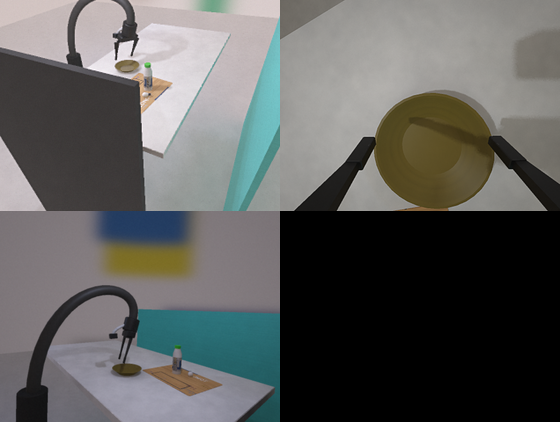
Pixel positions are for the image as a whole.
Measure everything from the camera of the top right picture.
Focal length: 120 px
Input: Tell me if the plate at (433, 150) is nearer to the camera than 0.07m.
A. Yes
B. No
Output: B
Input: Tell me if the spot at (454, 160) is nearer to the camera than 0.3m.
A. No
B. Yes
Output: B
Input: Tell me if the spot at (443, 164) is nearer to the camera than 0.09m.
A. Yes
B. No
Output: B
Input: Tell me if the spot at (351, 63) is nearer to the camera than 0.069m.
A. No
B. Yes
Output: A
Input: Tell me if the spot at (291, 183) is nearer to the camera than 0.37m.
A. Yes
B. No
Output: A
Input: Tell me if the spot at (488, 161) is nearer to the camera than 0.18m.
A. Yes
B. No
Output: A
